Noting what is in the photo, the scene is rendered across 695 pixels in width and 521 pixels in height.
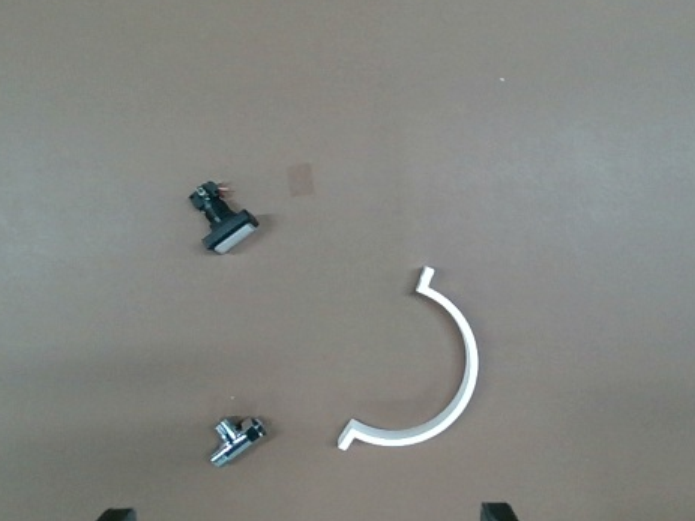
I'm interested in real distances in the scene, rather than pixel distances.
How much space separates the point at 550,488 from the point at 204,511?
0.35m

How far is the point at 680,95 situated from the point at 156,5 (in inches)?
20.13

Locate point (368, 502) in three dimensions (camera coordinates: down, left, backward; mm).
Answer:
(245, -21, -573)

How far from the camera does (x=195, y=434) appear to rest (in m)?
0.57

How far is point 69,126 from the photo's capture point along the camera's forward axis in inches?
22.57

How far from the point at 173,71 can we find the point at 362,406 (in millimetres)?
375

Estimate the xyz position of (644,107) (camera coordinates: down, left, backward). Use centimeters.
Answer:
(-14.7, -28.7, -56.8)

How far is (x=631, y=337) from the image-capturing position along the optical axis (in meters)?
0.57

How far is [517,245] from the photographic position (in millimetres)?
570

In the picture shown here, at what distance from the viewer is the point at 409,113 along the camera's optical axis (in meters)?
0.57

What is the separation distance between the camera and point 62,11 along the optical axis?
0.57 meters

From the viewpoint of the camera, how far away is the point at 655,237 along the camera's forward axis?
568mm

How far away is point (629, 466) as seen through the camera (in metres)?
0.57

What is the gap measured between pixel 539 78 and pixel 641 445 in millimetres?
376

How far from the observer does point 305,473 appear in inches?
22.57

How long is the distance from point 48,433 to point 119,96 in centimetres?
34.3

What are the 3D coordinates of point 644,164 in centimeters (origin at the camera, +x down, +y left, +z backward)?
(-9.3, -28.9, -56.8)

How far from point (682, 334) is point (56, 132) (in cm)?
64.6
